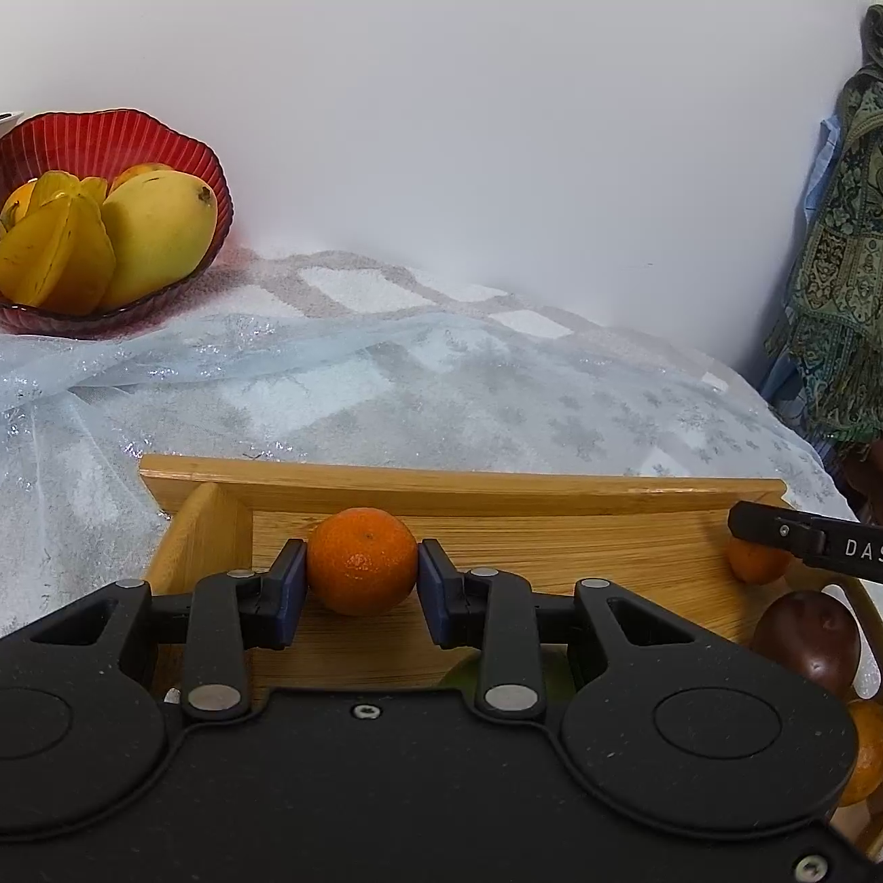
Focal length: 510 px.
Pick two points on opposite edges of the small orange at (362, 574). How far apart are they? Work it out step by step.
Real size: about 3.2 cm
Edges: (362, 508), (362, 615)
Apparent size = 615 - 508 = 107 px
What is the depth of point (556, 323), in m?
0.47
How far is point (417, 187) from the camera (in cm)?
45.5
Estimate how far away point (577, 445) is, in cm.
29.0
